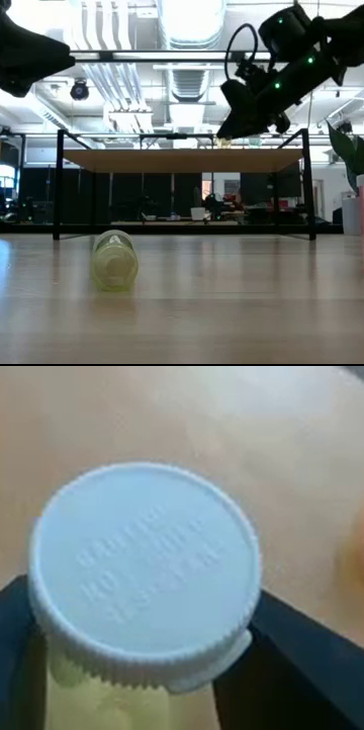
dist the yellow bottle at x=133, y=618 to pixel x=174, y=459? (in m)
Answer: 0.110 metres.
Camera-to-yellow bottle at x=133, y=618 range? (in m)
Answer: 0.074 metres.
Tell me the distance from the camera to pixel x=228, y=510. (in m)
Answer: 0.082 metres.
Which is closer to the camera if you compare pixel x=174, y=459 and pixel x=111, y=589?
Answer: Pixel x=111, y=589.
